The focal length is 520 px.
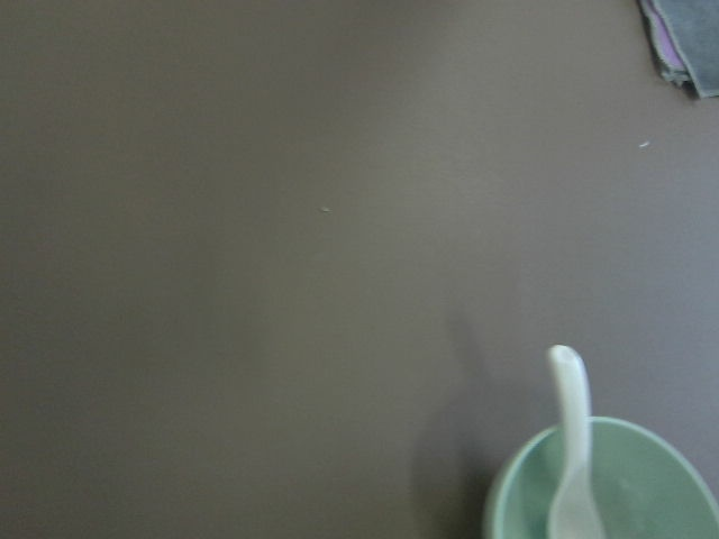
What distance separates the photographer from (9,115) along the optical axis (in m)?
0.37

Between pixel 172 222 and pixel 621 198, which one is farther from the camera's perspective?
pixel 621 198

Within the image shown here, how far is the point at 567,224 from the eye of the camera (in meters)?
0.39

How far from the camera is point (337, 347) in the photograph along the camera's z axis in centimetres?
34.2

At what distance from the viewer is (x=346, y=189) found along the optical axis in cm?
37.7

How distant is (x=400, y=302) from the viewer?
0.35m

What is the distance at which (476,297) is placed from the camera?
1.187 ft

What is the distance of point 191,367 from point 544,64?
35.9 cm

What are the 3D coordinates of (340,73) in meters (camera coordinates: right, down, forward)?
(-0.015, -0.155, 0.406)

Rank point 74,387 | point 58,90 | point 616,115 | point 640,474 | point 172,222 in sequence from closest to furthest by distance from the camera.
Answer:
1. point 640,474
2. point 74,387
3. point 172,222
4. point 58,90
5. point 616,115

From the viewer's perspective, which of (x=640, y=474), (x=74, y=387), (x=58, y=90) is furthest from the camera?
(x=58, y=90)

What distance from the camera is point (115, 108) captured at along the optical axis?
37.9 cm

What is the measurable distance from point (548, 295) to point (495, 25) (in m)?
0.23

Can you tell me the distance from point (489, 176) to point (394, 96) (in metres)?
0.10

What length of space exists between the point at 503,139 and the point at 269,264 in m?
0.20

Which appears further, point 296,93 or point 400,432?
point 296,93

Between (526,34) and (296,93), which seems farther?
(526,34)

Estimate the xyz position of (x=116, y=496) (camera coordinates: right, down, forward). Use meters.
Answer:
(-0.141, 0.130, 0.303)

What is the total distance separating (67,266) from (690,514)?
1.310ft

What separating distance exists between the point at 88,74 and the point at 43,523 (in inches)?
11.97

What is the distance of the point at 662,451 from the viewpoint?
291mm

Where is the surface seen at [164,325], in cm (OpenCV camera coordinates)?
(-12.5, 3.4, 33.5)

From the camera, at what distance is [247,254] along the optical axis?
0.35 m
